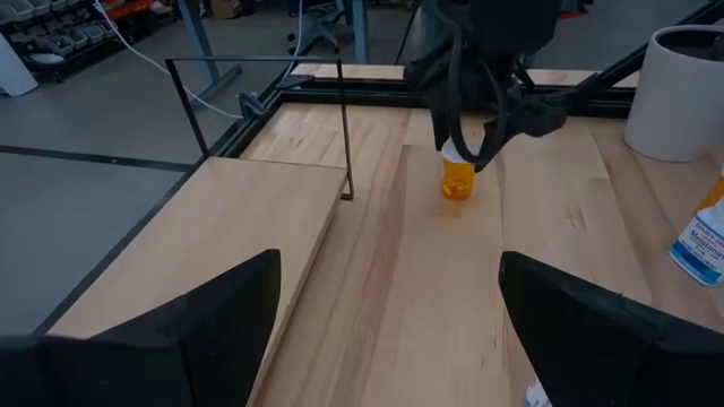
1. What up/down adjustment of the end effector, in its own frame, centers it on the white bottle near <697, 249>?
Move the gripper 10.1 cm down.
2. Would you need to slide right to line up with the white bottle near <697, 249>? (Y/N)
Y
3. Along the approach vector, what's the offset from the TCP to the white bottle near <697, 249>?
21.6 cm from the fingertips.
